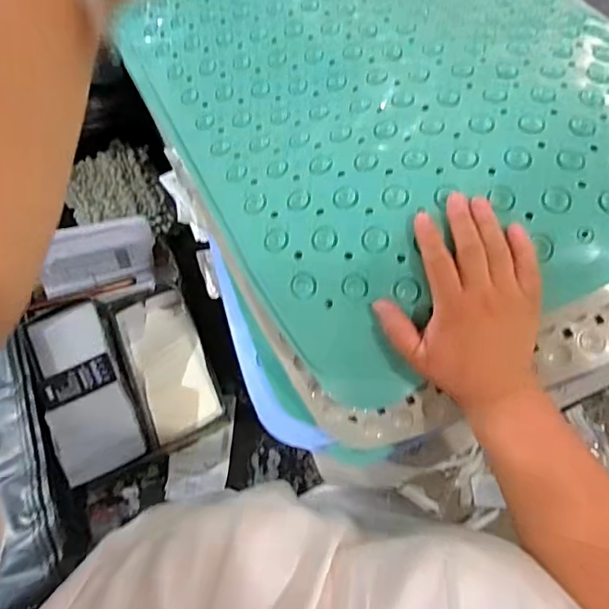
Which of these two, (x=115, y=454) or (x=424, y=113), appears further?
(x=115, y=454)

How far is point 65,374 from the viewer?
0.682 metres

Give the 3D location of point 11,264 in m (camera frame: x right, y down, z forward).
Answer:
(-0.151, -0.022, 0.270)

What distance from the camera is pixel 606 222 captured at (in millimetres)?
416

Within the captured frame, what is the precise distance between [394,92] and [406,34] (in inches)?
3.82

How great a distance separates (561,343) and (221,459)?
17.66 inches

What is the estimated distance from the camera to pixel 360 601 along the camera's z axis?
0.913ft

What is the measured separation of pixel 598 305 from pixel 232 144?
14.91 inches

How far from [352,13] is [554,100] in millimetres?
253

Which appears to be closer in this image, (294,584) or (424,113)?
(294,584)

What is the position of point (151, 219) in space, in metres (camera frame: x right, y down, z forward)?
(-0.238, -0.136, 0.810)

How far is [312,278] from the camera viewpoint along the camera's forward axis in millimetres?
450

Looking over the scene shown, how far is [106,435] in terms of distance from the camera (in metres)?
0.643

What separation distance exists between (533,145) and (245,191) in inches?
10.34

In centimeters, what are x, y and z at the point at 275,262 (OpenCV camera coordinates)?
(-2.5, -3.9, 45.8)

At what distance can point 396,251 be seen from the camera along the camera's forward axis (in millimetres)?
436

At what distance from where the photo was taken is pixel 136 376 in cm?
73.5

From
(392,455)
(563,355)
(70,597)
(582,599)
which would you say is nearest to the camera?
(70,597)

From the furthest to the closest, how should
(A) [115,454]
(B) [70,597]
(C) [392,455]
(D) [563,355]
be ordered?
(A) [115,454]
(C) [392,455]
(D) [563,355]
(B) [70,597]

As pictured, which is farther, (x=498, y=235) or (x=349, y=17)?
(x=349, y=17)

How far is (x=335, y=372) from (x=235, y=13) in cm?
44.4

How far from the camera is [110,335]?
0.709 metres

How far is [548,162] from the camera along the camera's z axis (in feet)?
1.427
